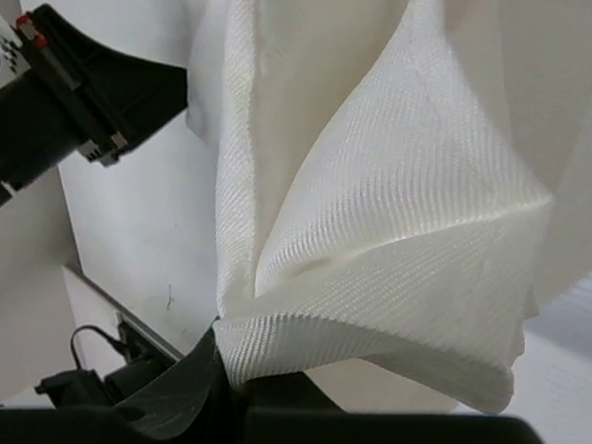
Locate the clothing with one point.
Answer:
(388, 200)

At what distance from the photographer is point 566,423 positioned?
0.256m

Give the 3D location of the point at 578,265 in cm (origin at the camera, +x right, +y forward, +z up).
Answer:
(12.2, 23.0, -1.9)

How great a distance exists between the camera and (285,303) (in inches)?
3.92

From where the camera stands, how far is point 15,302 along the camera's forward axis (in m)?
0.772

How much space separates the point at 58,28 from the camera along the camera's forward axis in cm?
31.7

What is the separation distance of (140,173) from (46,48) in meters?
0.222

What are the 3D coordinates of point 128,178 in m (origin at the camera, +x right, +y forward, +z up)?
(-0.179, 0.546, 0.046)

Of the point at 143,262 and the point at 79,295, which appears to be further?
the point at 79,295

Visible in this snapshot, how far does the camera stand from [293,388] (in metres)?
0.086

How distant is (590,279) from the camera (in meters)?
0.228

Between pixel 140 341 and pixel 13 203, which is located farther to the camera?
pixel 13 203

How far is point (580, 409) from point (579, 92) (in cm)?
14.8

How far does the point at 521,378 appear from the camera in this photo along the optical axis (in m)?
0.267

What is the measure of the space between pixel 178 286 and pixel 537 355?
1.210ft

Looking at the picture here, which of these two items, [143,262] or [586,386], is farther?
[143,262]

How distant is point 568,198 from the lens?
223mm

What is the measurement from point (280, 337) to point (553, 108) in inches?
6.89
